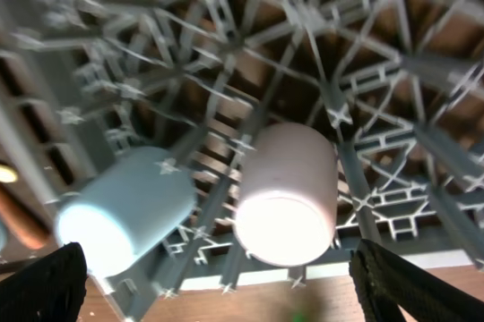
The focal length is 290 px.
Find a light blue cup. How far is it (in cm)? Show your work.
Location: (135, 202)
Opposite edges: (98, 177), (156, 243)
Size in pixels = √((156 − 98)² + (243 − 177)²) = 88 px
True size ≈ 6.1 cm
Distance from the camera = focal length × true size ÷ size in pixels = 290 × 6.1 ÷ 88 = 20.1 cm
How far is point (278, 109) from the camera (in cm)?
23.6
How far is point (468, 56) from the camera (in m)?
0.184
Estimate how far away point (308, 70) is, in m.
0.214
